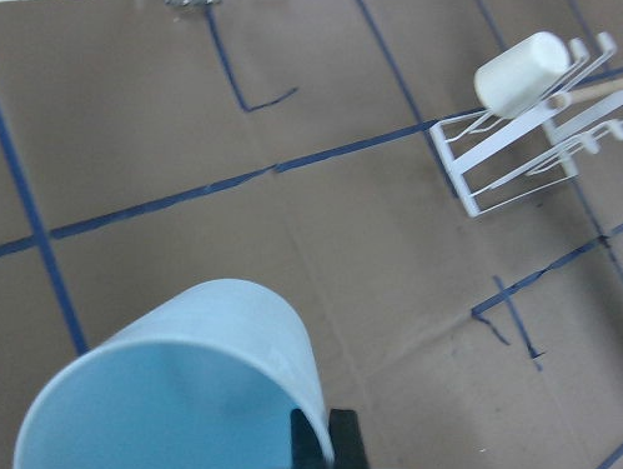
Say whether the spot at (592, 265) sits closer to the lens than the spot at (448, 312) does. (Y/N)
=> N
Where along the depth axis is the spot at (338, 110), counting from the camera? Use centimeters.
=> about 69.0 cm
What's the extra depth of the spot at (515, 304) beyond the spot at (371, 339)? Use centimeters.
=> about 11.0 cm
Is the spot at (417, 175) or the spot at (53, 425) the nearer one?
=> the spot at (53, 425)
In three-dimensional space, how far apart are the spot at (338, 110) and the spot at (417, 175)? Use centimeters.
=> about 12.5 cm
